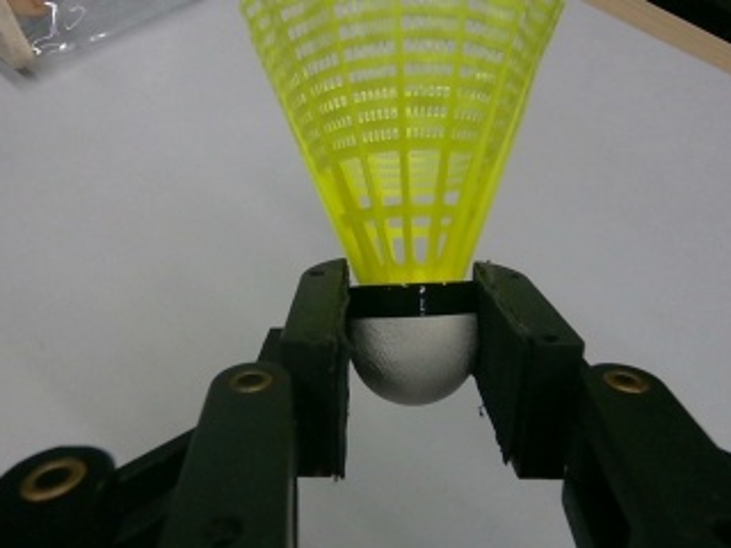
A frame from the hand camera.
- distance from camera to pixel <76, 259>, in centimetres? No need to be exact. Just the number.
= 22
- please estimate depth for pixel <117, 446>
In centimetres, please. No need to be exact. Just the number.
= 18
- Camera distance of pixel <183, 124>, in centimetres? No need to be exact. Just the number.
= 26
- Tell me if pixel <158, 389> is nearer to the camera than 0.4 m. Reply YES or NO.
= YES
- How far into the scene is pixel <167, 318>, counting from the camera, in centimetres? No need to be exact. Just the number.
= 21
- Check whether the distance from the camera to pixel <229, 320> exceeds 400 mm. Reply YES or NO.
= NO
